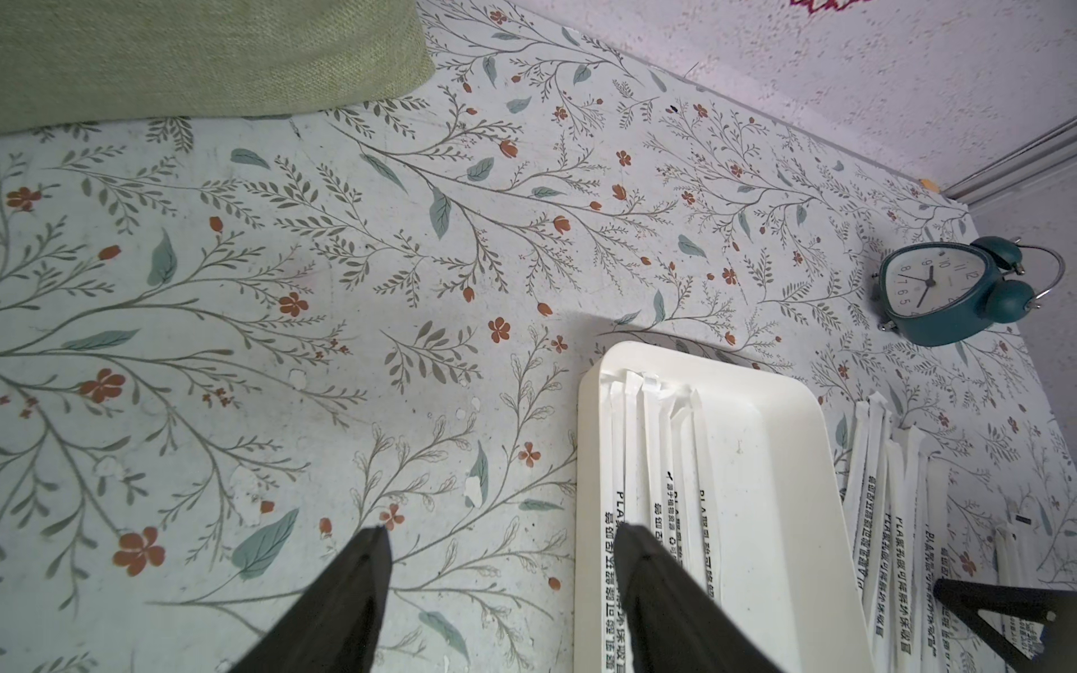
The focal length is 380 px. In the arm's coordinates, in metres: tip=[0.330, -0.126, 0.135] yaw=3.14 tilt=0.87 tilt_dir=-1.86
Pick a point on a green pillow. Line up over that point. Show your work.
Green pillow: at (99, 59)
Spot straight below the gripper: (444, 512)
Offset right in the picture ≈ -0.168 m
Offset up in the picture ≈ 0.176 m
Picture right, in the arm's axes = (cos(yaw), sin(yaw)) = (cos(3.14), sin(3.14)) = (-1.000, 0.002)
Picture up, in the arm's axes = (-sin(yaw), cos(yaw)) = (-0.002, -1.000)
Move = offset right × picture right + offset up × picture up = -0.168 × (-1.000, 0.002) + 0.176 × (-0.002, -1.000) = (0.168, -0.176) m
New position = tip + move = (0.330, -0.126) + (0.168, -0.176) = (0.498, -0.302) m
Distance to move = √(0.168² + (-0.176)²) = 0.243 m
Lined up before moving (within 0.02 m)? 0.243 ≥ 0.02, so no
